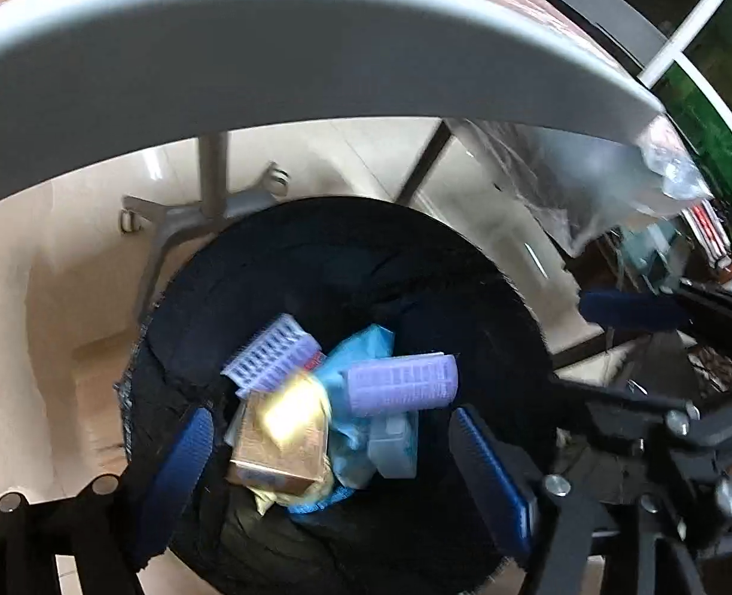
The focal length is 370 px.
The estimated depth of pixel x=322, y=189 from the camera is 106.8 cm.
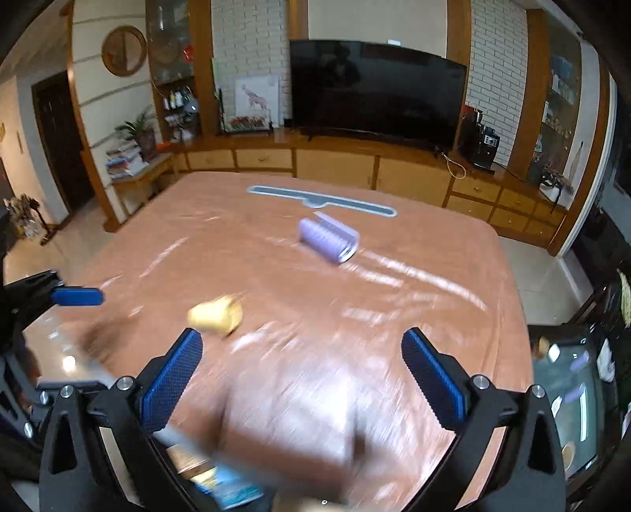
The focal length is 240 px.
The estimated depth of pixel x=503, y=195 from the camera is 136.9 cm.
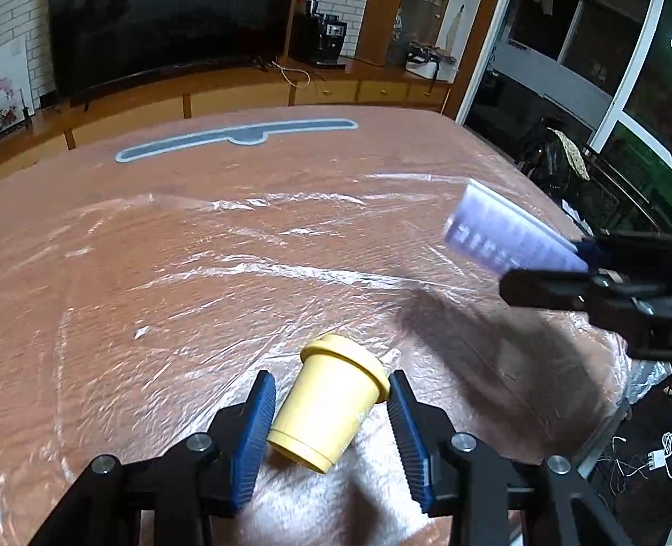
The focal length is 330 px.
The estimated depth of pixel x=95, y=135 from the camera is 108.8 cm.
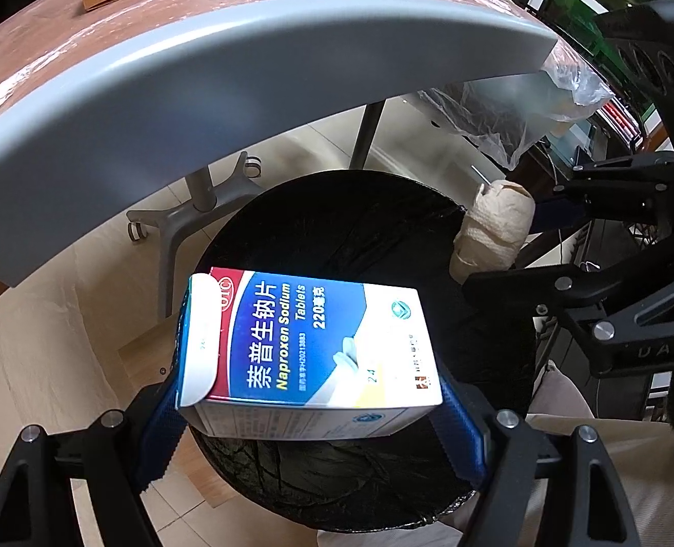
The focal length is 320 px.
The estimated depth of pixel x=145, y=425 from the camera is 6.2 cm.
